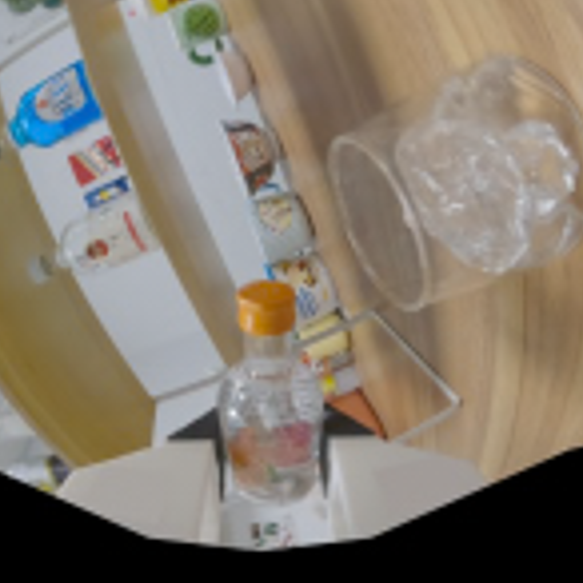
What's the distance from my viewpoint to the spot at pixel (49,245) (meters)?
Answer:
Roughly 0.310 m.
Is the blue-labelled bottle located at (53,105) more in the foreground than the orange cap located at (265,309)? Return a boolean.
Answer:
False
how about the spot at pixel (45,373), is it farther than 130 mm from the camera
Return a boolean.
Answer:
True
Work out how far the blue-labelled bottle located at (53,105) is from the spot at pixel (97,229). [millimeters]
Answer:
Roughly 75 mm.
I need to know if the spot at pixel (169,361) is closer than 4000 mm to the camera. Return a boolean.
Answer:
True
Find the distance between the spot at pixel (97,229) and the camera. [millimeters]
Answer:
Roughly 170 mm.
